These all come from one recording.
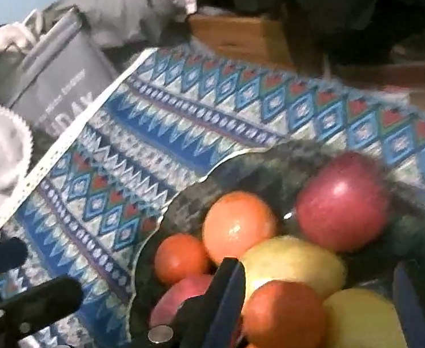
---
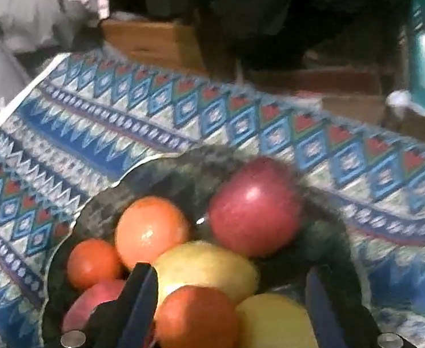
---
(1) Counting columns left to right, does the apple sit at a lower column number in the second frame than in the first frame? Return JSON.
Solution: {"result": "yes"}
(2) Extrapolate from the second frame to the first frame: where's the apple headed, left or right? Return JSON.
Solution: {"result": "right"}
